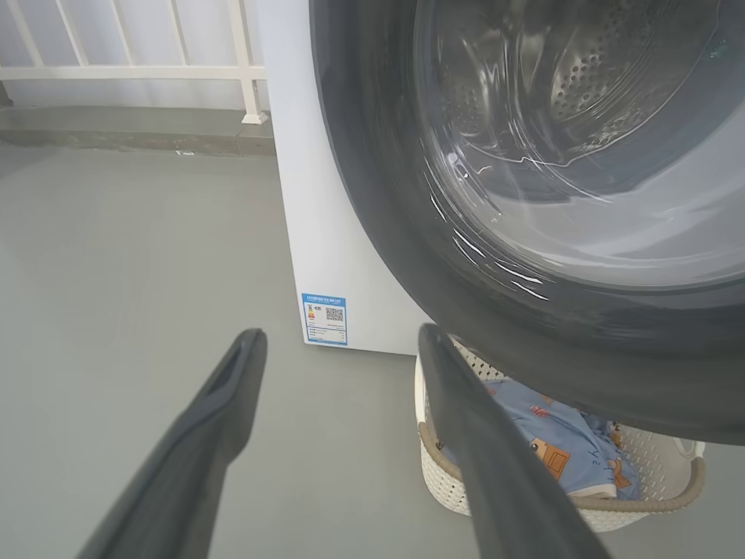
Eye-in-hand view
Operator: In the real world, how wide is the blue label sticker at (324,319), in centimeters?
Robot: ~6.5 centimeters.
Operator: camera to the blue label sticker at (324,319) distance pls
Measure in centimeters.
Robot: ~59.1 centimeters.
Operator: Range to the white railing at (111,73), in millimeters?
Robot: ~1199 millimeters.
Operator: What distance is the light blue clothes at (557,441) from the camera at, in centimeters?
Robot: ~43.3 centimeters.
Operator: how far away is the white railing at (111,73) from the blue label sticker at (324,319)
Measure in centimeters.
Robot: ~116.7 centimeters.
